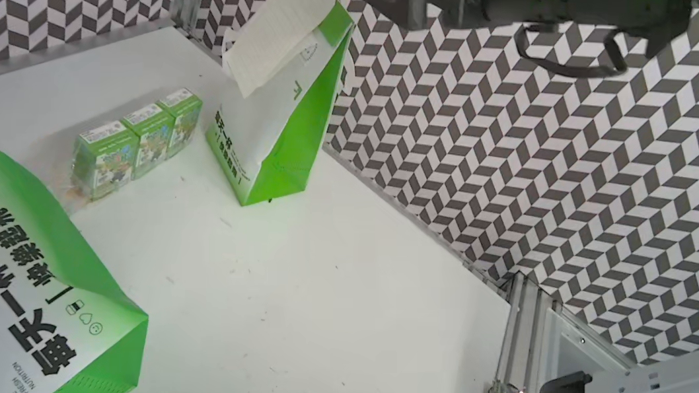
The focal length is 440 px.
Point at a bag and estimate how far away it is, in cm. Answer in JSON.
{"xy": [283, 61], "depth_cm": 45.1}
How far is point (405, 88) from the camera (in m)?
0.662
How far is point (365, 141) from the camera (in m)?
0.729
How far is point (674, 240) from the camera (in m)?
0.605
